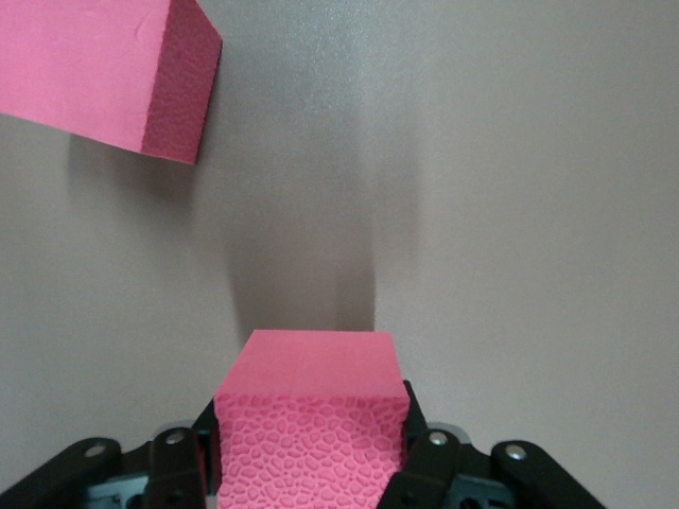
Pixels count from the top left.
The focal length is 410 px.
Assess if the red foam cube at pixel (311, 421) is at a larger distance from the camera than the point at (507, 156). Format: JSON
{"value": false}
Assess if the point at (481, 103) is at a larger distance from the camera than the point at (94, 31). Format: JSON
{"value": true}
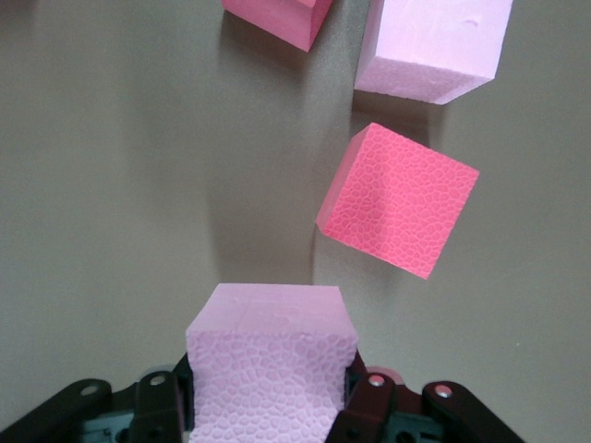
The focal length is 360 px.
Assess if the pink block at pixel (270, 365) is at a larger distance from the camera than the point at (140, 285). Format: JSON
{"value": false}
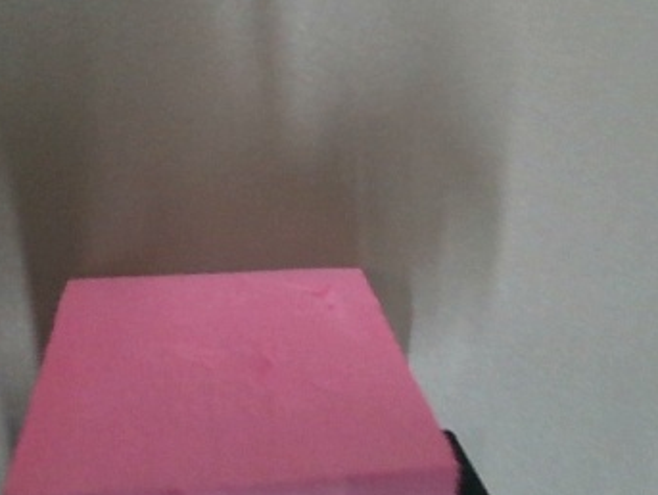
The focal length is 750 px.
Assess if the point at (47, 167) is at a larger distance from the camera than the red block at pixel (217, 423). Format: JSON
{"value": true}
